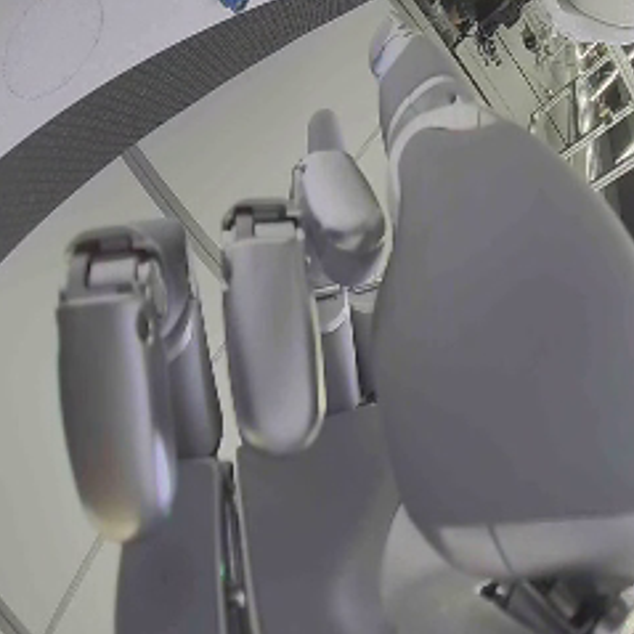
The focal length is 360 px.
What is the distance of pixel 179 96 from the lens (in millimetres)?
349

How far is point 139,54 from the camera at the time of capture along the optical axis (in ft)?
0.76

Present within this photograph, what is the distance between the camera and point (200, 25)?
0.871ft

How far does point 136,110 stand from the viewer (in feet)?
0.98

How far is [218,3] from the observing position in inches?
10.18

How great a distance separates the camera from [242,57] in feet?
1.31

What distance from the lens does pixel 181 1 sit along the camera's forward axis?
0.722 feet

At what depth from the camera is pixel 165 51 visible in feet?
0.86

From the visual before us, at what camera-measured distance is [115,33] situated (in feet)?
0.63
